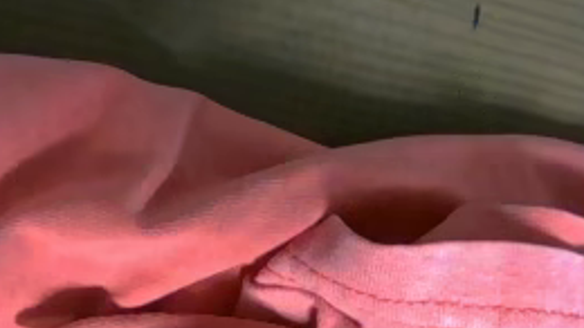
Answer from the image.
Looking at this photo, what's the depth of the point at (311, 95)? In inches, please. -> 7.5 in
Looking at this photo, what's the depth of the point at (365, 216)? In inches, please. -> 6.9 in
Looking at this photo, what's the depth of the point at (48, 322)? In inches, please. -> 5.7 in
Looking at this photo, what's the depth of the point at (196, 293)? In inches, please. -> 6.4 in
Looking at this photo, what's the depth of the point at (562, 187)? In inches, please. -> 8.2 in
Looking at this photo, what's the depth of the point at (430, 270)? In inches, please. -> 6.6 in
